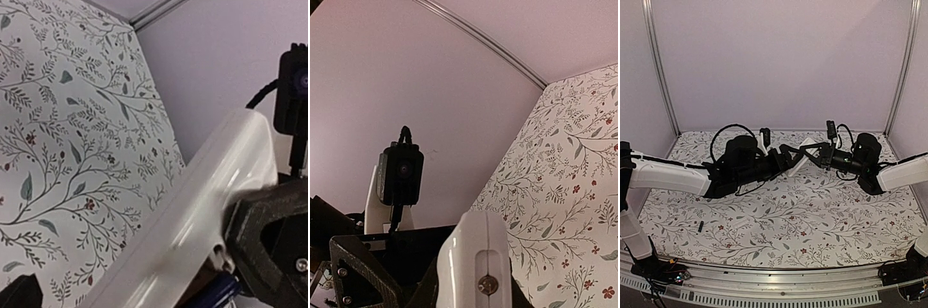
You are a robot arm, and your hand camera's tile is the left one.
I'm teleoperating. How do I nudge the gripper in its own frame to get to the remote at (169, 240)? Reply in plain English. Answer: Head 0.1 inches right, 0.9 inches up and 0.2 inches forward.
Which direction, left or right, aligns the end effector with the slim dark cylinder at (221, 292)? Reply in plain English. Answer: Right.
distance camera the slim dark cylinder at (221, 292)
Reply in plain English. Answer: 3.8 inches, roughly.
